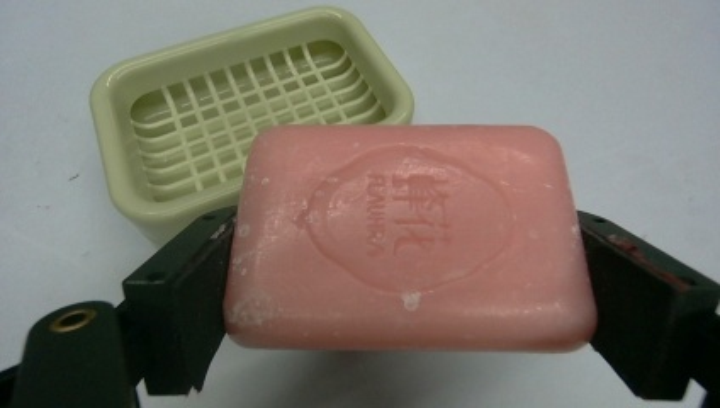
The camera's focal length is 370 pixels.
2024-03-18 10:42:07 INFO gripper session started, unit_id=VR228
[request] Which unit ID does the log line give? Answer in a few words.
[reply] Unit ID VR228
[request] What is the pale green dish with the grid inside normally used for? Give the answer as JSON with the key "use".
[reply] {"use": "holding a bar of soap and letting it drain"}
[request] Would the pale green soap dish @ (247, 102) be more than 0.32 metres from the camera in this shot?
[reply] Nope
[request] how far is it the pale green soap dish @ (247, 102) to the spot at pixel (691, 177)
Use metres. Round it. Reply in plain English.
[reply] 0.22 metres or so.
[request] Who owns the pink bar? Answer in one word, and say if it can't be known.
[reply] Unknown
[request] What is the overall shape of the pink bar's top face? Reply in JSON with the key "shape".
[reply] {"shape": "rounded rectangle"}
